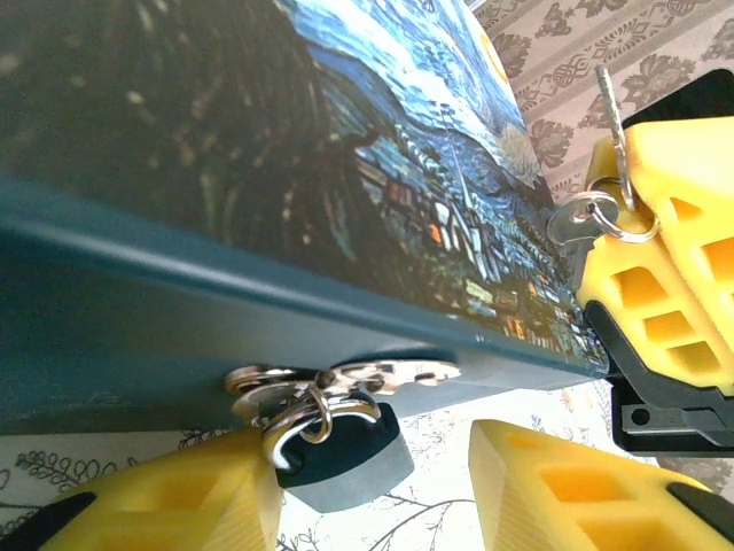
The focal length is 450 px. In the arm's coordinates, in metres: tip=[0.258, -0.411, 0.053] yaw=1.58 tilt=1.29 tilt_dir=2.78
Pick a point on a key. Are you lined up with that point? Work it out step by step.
Key: at (614, 126)
Going straight down, the gripper lands at: (379, 439)
Error right in the image: about -0.002 m
Error up in the image: about 0.049 m
Image right, in the arm's axes = (cos(yaw), sin(yaw)) = (cos(1.58), sin(1.58)) = (-0.009, 1.000)
Image up, in the arm's axes = (-sin(yaw), cos(yaw)) = (-1.000, -0.009)
Move = error right * image right + error up * image up = -0.002 * (-0.009, 1.000) + 0.049 * (-1.000, -0.009) = (-0.049, -0.002) m
Target = tip + move = (0.258, -0.411) + (-0.049, -0.002) = (0.209, -0.413) m
Length of the move = sqrt((-0.049)^2 + (-0.002)^2) = 0.049 m
Lined up (within 0.02 m)? 0.049 >= 0.02, so no
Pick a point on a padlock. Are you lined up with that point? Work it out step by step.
Padlock: at (344, 459)
Going straight down, the gripper lands at: (379, 439)
Error right in the image: about -0.015 m
Error up in the image: about -0.008 m
Image right, in the arm's axes = (cos(yaw), sin(yaw)) = (cos(1.58), sin(1.58)) = (-0.009, 1.000)
Image up, in the arm's axes = (-sin(yaw), cos(yaw)) = (-1.000, -0.009)
Move = error right * image right + error up * image up = -0.015 * (-0.009, 1.000) + (-0.008) * (-1.000, -0.009) = (0.008, -0.015) m
Target = tip + move = (0.258, -0.411) + (0.008, -0.015) = (0.266, -0.426) m
Length of the move = sqrt(0.008^2 + (-0.015)^2) = 0.017 m
Lined up (within 0.02 m)? 0.017 < 0.02, so yes
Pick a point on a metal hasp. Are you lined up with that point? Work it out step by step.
Metal hasp: at (396, 373)
Going straight down, the gripper lands at: (379, 439)
Error right in the image: about -0.026 m (measured in the arm's xy plane; from this camera angle, the point appears right of the landing spot)
Error up in the image: about -0.002 m
Image right, in the arm's axes = (cos(yaw), sin(yaw)) = (cos(1.58), sin(1.58)) = (-0.009, 1.000)
Image up, in the arm's axes = (-sin(yaw), cos(yaw)) = (-1.000, -0.009)
Move = error right * image right + error up * image up = -0.026 * (-0.009, 1.000) + (-0.002) * (-1.000, -0.009) = (0.002, -0.026) m
Target = tip + move = (0.258, -0.411) + (0.002, -0.026) = (0.260, -0.437) m
Length of the move = sqrt(0.002^2 + (-0.026)^2) = 0.026 m
Lined up (within 0.02 m)? 0.026 >= 0.02, so no
